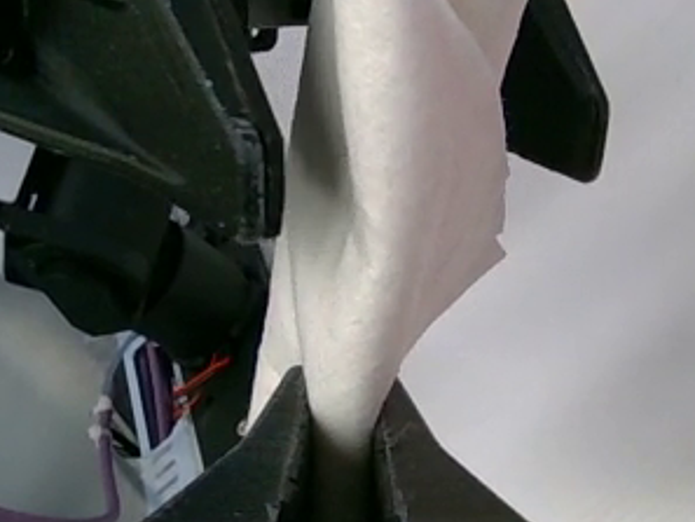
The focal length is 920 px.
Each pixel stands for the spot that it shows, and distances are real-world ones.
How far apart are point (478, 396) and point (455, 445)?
0.02m

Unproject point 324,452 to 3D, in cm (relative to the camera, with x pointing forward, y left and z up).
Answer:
(12.5, 0.3, -2.6)

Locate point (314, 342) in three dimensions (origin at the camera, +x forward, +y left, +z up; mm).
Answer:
(123, 4, -11)

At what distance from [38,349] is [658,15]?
0.46 meters

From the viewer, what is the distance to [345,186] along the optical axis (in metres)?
0.12

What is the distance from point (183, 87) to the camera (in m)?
0.11

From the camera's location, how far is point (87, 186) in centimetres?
42.4

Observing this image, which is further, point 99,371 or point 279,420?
point 99,371

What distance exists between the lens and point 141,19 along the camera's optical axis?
11.1 cm

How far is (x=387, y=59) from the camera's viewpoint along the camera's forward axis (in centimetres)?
10.1

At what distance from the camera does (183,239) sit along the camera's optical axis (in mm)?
474

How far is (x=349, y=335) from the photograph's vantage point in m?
0.12

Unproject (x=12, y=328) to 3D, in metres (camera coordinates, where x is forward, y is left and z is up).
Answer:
(0.687, 0.251, -0.051)

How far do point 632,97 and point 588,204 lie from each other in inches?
2.25

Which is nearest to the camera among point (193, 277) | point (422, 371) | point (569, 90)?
point (569, 90)

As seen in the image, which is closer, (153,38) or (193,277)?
(153,38)

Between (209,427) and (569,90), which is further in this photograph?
(209,427)

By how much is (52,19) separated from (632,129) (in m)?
0.33

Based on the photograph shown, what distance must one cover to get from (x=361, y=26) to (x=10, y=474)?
0.57 metres

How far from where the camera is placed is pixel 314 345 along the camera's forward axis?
0.12m

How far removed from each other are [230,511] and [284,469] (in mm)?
13

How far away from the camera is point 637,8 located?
1.465ft

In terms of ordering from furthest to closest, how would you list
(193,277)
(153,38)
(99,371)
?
(99,371) → (193,277) → (153,38)
